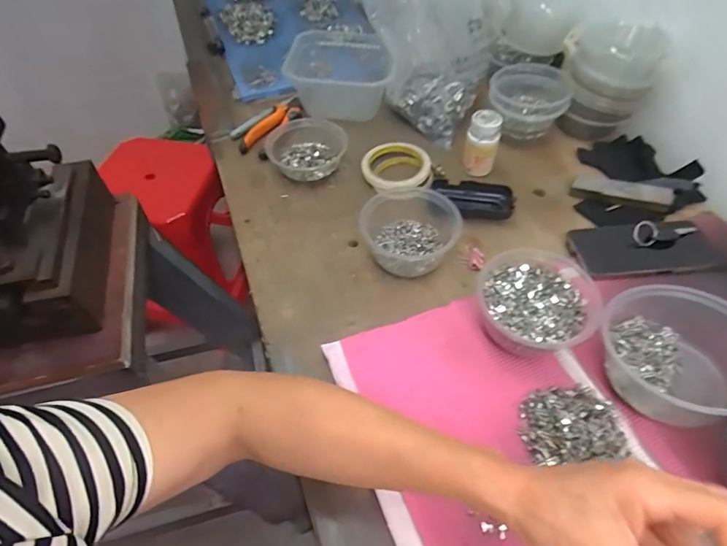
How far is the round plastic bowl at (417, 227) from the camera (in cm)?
55.5
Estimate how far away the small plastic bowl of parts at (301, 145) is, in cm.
66.1
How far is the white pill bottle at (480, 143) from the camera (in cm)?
63.1
